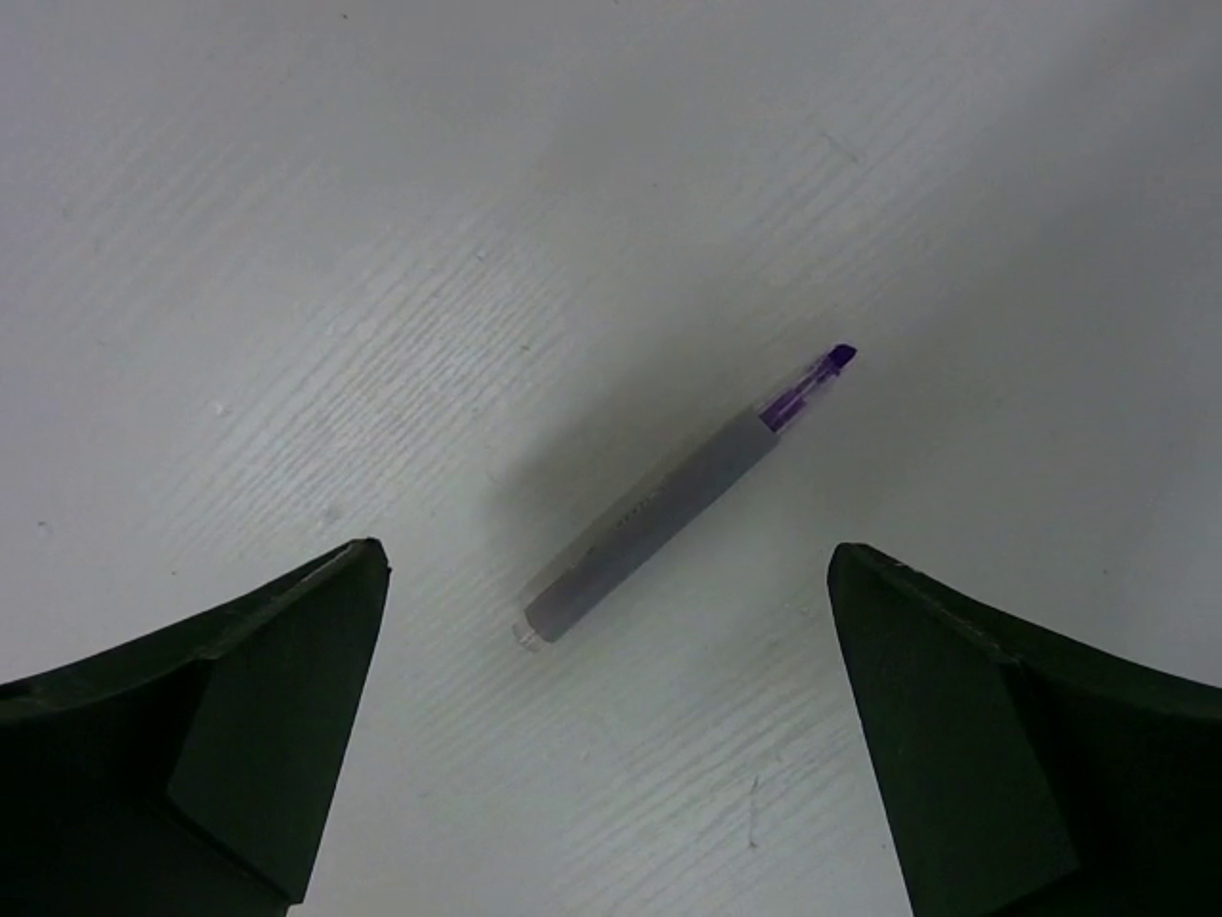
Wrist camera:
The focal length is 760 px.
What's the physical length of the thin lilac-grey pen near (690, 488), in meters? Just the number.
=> 0.110
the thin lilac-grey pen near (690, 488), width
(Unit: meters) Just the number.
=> 0.013
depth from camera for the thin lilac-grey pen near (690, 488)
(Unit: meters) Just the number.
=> 0.184
